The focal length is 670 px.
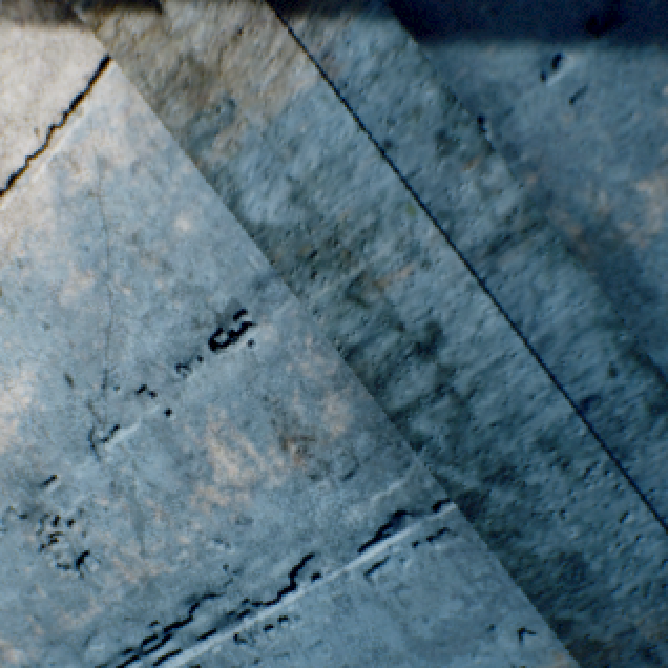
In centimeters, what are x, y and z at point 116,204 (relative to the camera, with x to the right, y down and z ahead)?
(-28, -16, 85)

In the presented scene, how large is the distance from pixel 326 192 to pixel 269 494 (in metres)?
0.41

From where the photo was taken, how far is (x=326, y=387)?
0.83 m

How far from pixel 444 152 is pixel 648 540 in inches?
18.0

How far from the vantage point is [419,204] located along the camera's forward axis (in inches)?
27.7

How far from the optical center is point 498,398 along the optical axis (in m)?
0.73

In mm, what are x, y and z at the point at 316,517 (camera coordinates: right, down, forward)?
(-26, 246, 874)

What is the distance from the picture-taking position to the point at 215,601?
3.09 ft

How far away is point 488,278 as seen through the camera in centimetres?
73

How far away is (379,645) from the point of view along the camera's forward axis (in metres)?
0.89

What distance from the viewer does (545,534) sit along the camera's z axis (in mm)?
767

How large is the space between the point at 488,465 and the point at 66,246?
602 millimetres

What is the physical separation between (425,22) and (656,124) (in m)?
0.25

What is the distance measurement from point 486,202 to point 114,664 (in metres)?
0.89

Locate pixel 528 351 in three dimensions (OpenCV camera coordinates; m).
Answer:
(0.20, 0.02, 0.71)

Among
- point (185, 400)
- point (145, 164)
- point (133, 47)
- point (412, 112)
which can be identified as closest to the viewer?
point (412, 112)

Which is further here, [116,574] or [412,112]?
[116,574]

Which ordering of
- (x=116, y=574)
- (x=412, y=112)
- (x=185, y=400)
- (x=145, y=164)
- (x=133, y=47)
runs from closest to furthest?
(x=412, y=112) → (x=133, y=47) → (x=145, y=164) → (x=185, y=400) → (x=116, y=574)

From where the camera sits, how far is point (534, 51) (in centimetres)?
71

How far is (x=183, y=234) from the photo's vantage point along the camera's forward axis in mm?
835

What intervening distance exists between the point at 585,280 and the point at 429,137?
8.4 inches

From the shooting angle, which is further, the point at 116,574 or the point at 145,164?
the point at 116,574

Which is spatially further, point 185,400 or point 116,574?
point 116,574
